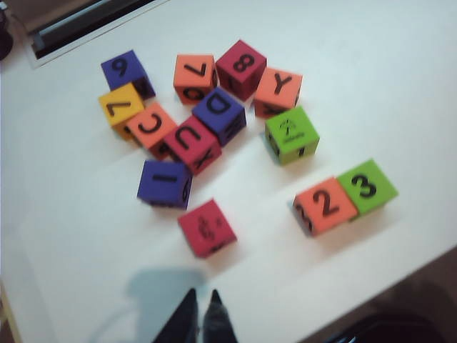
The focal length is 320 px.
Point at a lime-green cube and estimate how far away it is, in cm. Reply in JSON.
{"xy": [290, 133], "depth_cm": 39.9}
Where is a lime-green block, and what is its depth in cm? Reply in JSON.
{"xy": [365, 184], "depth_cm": 36.9}
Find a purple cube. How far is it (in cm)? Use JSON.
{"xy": [221, 113], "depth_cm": 41.6}
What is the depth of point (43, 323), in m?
0.41
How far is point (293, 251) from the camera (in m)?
0.40
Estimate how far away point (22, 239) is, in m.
0.44
